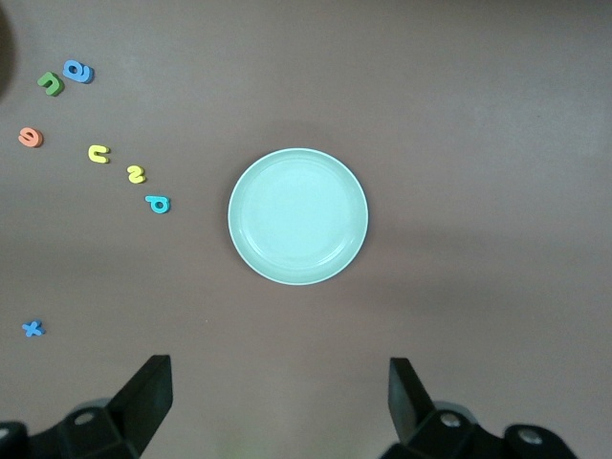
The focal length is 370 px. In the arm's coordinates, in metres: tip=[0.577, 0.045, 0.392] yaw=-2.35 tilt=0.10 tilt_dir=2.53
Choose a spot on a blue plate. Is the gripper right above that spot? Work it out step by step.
Blue plate: at (298, 206)
Where the gripper would land: (294, 216)
Error right in the image ≈ 0.007 m
Error up in the image ≈ 0.016 m
Image right, in the arm's axes = (cos(yaw), sin(yaw)) = (cos(-2.35), sin(-2.35)) = (-0.703, -0.711)
Image up, in the arm's axes = (-sin(yaw), cos(yaw)) = (0.711, -0.703)
Move = error right * image right + error up * image up = 0.007 * (-0.703, -0.711) + 0.016 * (0.711, -0.703) = (0.006, -0.016) m
New position = tip + move = (0.577, 0.045) + (0.006, -0.016) = (0.583, 0.029) m
Distance to move = sqrt(0.006^2 + (-0.016)^2) = 0.017 m
Lined up (within 0.02 m)? 0.017 < 0.02, so yes
